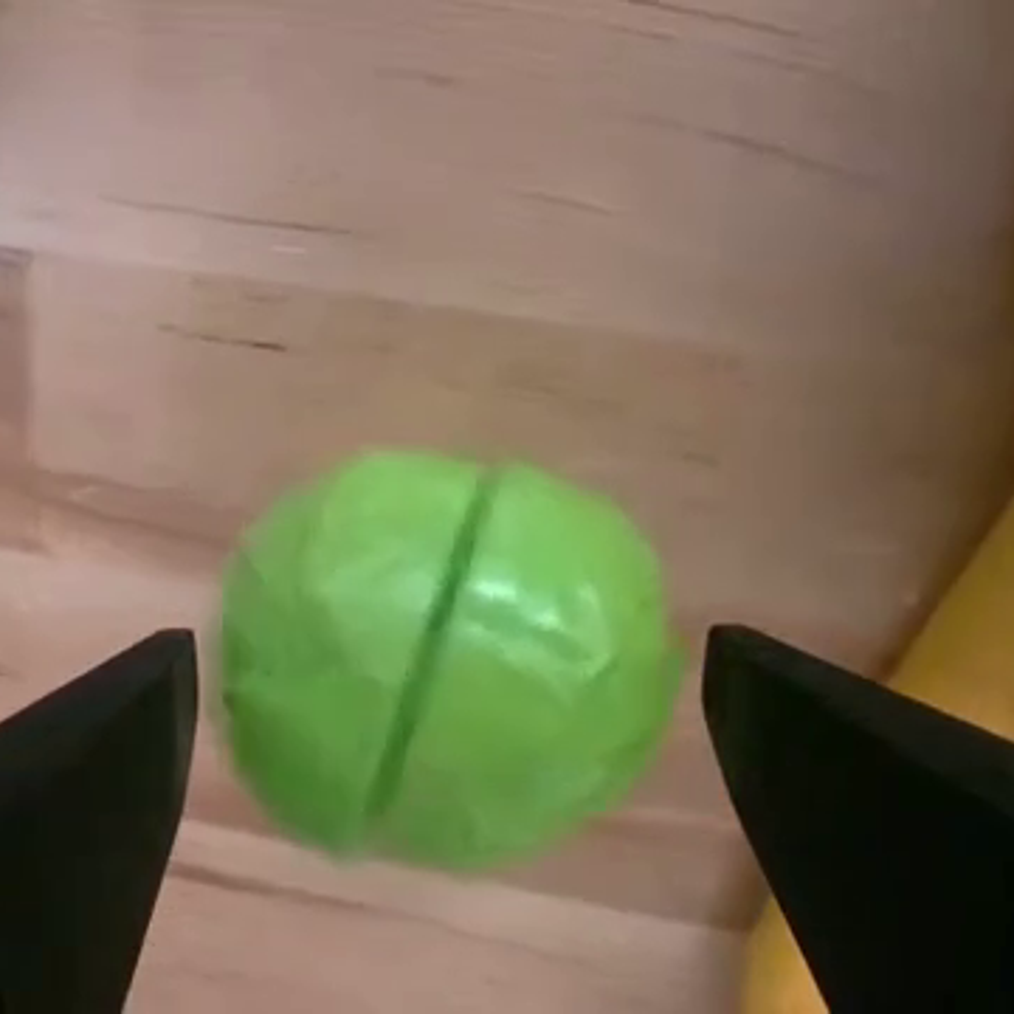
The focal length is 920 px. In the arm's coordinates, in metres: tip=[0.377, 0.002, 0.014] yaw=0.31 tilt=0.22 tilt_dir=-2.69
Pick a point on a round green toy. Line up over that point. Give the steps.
Round green toy: pixel (440, 663)
Going straight down, the gripper lands at: (465, 664)
Offset right in the image ≈ 0.000 m
Offset up in the image ≈ 0.013 m
Image right, in the arm's axes = (cos(yaw), sin(yaw)) = (cos(0.31), sin(0.31)) = (0.952, 0.305)
Image up, in the arm's axes = (-sin(yaw), cos(yaw)) = (-0.305, 0.952)
Move = offset right × image right + offset up × image up = 0.000 × (0.952, 0.305) + 0.013 × (-0.305, 0.952) = (-0.004, 0.012) m
Goal = tip + move = (0.377, 0.002) + (-0.004, 0.012) = (0.373, 0.014) m
Length of the move = √((-0.004)² + 0.012²) = 0.013 m
Lined up to begin with (within 0.02 m)? 0.013 < 0.02, so yes
